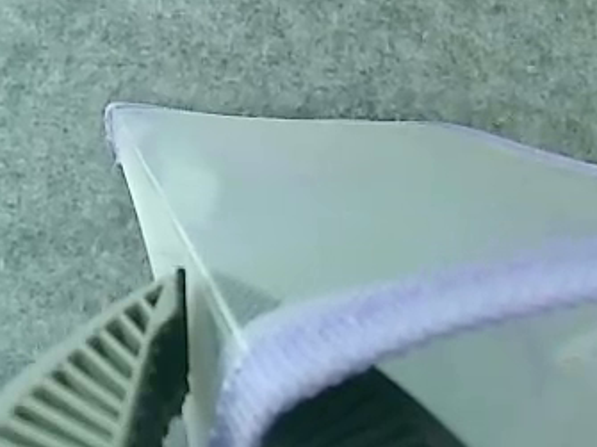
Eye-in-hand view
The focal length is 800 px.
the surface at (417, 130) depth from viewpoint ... 30.6cm
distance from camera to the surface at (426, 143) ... 29.3cm
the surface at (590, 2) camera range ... 35.9cm
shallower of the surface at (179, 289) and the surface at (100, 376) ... the surface at (100, 376)
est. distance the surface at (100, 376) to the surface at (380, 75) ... 23.4cm
